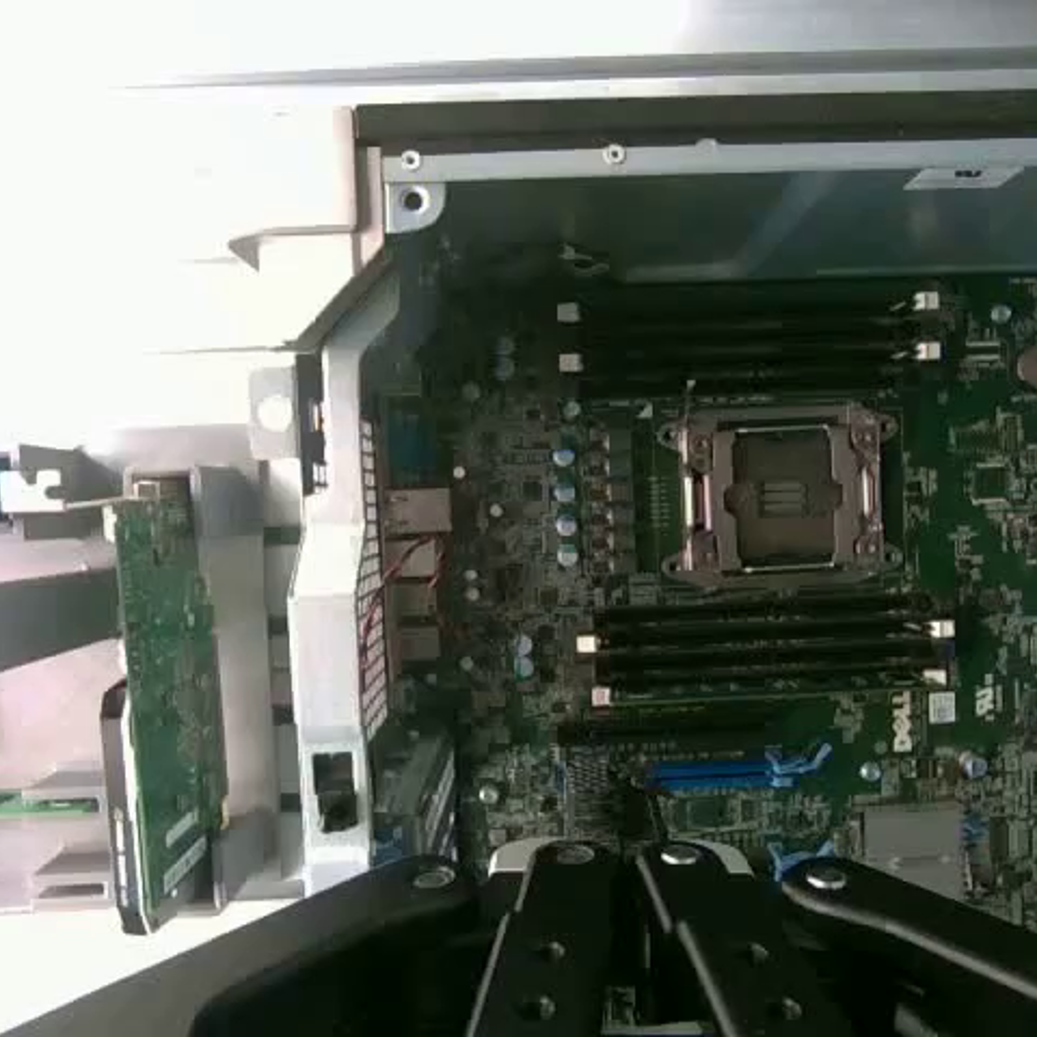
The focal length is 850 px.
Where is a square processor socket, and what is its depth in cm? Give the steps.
Location: (778, 480)
Edges: (685, 499), (878, 493)
Size in the image = √((878 − 685)² + (499 − 493)²) = 193 px
Physical size ≈ 8.2 cm
Depth = focal length × physical size / size in the image = 850 × 8.2 / 193 = 36.1 cm
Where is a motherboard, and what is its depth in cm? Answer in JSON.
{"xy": [755, 588], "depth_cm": 36.0}
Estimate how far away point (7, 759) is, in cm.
36.7
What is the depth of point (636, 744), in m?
0.362
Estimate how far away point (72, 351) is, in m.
0.370
